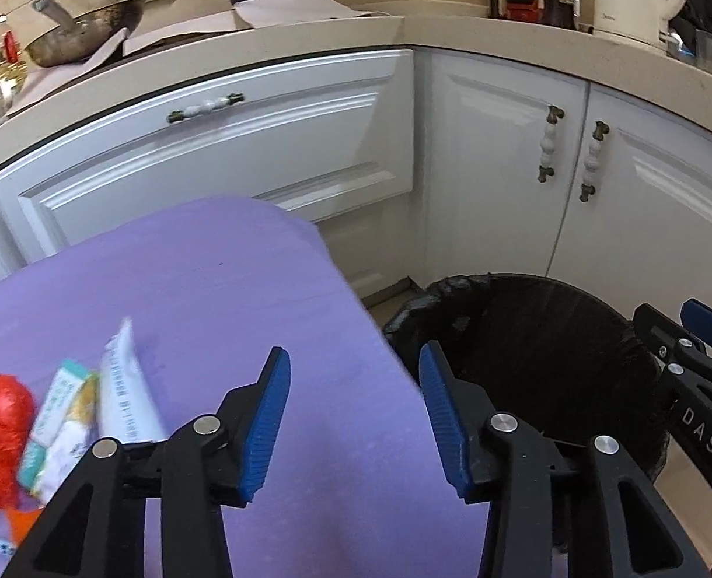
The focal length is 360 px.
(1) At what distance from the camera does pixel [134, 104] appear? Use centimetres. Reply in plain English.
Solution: The camera is separated from pixel [134, 104] by 41.3 cm.
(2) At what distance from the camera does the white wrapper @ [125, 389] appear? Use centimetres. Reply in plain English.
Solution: The camera is separated from the white wrapper @ [125, 389] by 15.0 cm.
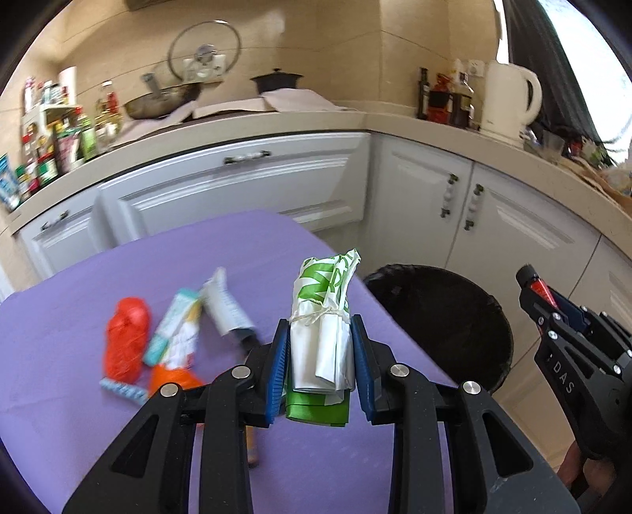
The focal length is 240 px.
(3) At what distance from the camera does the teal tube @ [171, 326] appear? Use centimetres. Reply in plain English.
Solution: The camera is separated from the teal tube @ [171, 326] by 19.2 cm.
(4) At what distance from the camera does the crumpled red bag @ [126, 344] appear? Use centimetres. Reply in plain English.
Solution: The camera is separated from the crumpled red bag @ [126, 344] by 15.1 cm.
